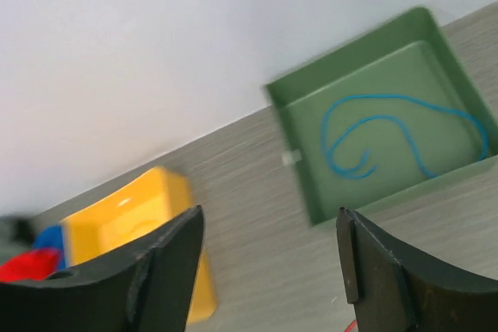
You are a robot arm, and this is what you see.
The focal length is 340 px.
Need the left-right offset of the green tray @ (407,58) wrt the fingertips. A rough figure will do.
16 cm to the right

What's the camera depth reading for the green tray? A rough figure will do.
~40 cm

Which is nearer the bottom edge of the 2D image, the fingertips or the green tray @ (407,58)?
the fingertips

